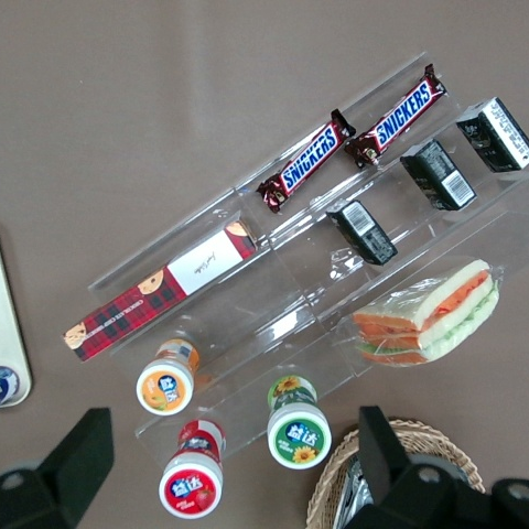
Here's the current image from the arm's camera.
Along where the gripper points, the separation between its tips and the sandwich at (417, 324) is 17.5 cm.
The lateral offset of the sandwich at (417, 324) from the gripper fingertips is 12.6 cm right.
